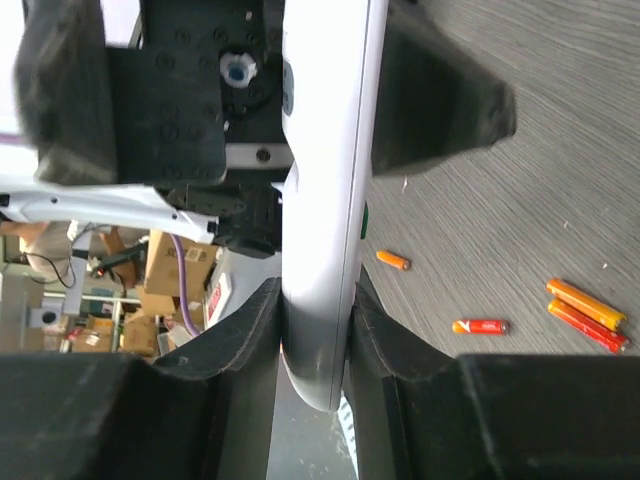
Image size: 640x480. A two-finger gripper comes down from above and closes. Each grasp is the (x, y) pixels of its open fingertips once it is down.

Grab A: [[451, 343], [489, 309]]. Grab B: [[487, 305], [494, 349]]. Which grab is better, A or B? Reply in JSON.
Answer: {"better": "B", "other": "slips"}

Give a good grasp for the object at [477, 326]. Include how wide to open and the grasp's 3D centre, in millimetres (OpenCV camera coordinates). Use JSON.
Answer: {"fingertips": [[479, 305], [481, 349]], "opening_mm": 32, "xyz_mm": [116, 64, 285]}

